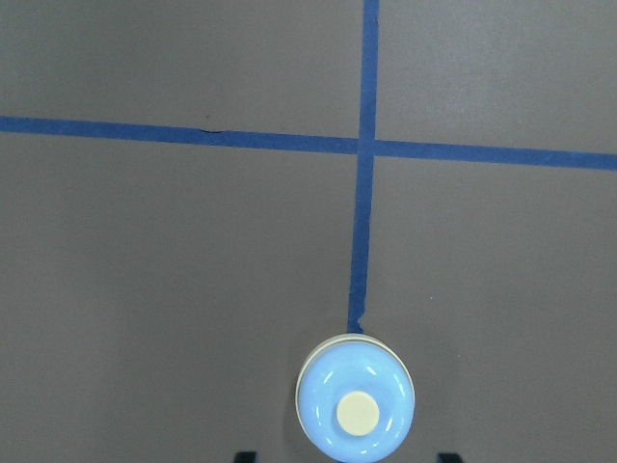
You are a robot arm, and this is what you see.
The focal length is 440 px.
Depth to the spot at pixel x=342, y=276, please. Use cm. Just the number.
25.9
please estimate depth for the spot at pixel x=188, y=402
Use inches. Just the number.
9.9
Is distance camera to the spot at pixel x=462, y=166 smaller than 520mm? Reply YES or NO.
YES
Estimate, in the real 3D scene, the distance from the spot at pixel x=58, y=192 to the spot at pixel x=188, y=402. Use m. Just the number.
0.148
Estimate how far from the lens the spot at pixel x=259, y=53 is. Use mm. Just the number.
276
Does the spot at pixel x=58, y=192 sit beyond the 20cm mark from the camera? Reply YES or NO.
YES
